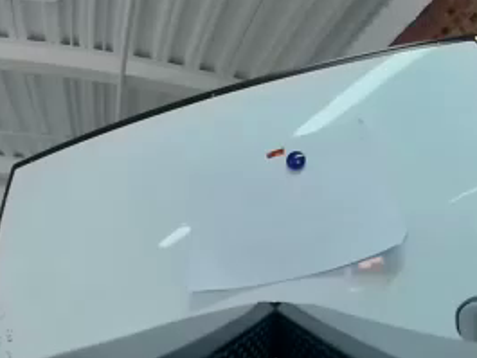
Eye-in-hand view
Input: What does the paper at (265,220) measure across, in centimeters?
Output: 20.5cm.
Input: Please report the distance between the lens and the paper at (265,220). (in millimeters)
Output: 382mm.
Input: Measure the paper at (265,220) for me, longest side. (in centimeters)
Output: 29.9cm.
